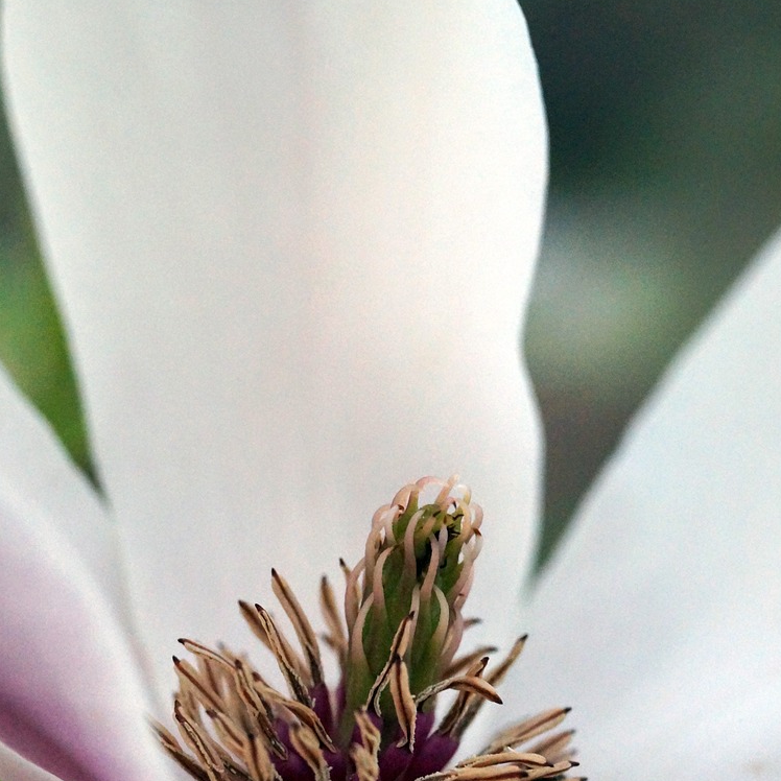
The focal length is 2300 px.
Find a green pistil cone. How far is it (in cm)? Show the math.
Pixel: (412, 591)
Endpoints: (385, 722), (444, 483)
Apparent span = √((444 - 385)² + (722 - 483)²) = 246 px
Real span ≈ 1.5 cm
Distance from the camera = focal length × real span / apparent span = 2300 × 1.5 / 246 = 14.0 cm
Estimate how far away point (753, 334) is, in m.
0.159
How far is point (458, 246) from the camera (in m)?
0.151
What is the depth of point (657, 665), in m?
0.153
